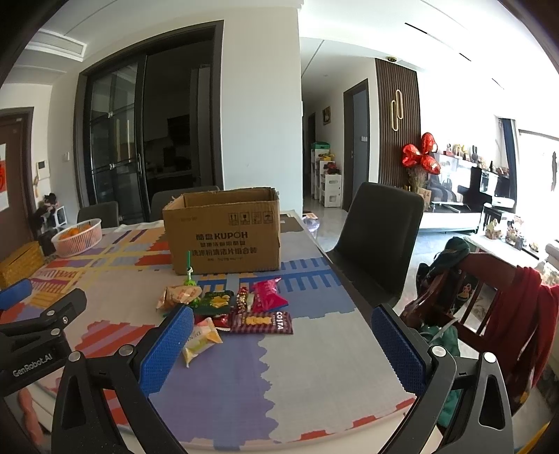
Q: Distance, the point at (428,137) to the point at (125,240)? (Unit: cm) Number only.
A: 315.7
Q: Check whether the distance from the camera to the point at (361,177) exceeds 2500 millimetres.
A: Yes.
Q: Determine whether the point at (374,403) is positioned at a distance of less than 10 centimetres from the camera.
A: No.
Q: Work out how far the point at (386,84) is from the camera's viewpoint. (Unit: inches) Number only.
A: 74.9
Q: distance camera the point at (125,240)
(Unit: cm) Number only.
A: 63.4
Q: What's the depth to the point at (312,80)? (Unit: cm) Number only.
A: 290.8
